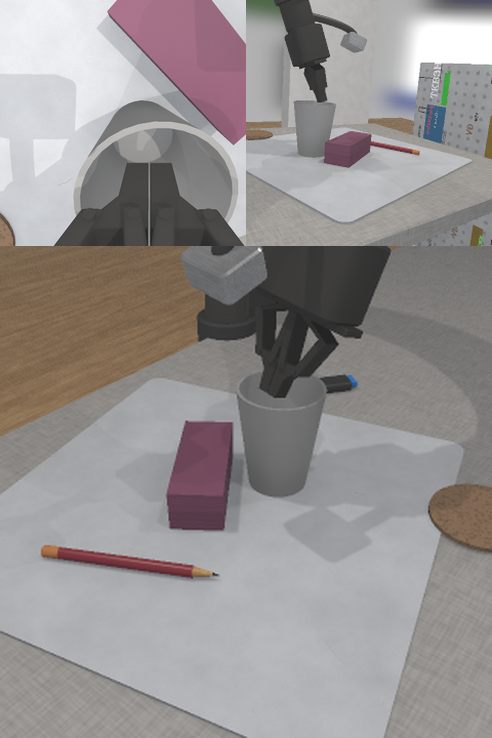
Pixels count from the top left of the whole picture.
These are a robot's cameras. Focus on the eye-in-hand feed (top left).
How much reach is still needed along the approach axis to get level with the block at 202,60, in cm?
7.8
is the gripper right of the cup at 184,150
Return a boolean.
False
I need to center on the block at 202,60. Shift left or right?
right
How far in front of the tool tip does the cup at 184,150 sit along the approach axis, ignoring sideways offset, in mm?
63
